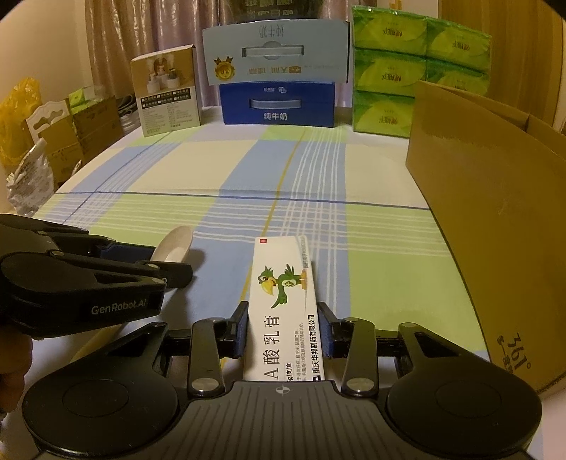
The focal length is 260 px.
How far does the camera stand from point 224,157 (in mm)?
378

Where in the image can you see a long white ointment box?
[283, 304]

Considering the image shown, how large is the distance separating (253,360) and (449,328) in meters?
0.140

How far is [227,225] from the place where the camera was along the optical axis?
25.6 centimetres

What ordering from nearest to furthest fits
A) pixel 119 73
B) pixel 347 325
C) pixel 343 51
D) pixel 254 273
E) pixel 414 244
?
pixel 347 325
pixel 254 273
pixel 414 244
pixel 343 51
pixel 119 73

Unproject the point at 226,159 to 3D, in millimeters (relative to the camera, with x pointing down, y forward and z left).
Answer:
(-126, 372, 82)

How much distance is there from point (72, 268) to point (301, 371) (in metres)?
0.114

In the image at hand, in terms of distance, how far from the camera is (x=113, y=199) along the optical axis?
311mm

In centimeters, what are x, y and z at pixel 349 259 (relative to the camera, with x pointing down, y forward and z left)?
(1.2, 21.5, -5.6)

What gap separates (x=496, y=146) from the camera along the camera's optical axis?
128 mm

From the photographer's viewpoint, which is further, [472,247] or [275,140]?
[275,140]

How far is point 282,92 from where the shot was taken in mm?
444

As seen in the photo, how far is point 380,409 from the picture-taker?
49 mm

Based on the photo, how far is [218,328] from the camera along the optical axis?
99 millimetres

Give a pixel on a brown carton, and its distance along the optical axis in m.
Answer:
(494,219), 0.140 m

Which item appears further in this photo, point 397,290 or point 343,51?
point 343,51

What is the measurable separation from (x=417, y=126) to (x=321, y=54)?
23.5 cm

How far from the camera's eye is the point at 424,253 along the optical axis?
0.706 feet

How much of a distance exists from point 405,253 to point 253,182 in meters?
0.195
